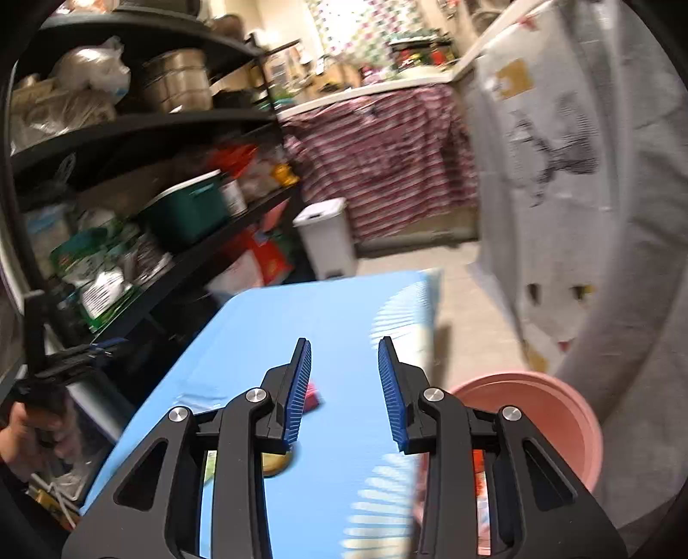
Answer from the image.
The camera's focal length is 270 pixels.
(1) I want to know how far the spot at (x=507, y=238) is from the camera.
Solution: 68.2 centimeters.
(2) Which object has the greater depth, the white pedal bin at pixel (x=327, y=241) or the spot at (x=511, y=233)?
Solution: The white pedal bin at pixel (x=327, y=241).
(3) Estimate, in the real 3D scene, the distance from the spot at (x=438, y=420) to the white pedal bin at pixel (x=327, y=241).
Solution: 107.0 centimeters.
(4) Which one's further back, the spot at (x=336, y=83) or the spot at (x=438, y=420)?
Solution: The spot at (x=336, y=83).
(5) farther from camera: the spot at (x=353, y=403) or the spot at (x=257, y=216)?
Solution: The spot at (x=257, y=216).
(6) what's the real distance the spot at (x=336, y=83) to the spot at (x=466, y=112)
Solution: 81.2 centimeters.
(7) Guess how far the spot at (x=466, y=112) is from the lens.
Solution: 82.4 centimeters.
